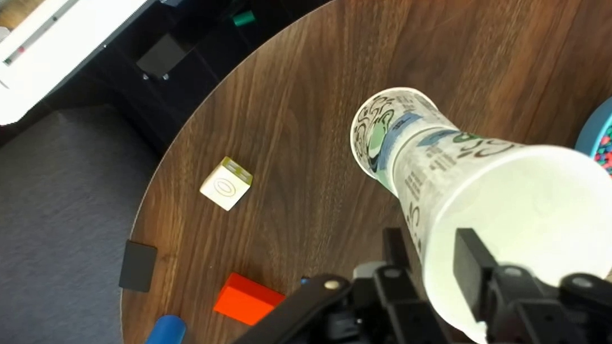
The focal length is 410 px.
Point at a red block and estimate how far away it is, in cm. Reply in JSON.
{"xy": [249, 300], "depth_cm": 38.9}
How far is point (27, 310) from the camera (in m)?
1.080
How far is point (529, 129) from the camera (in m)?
0.403
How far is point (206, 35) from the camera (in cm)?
125.8
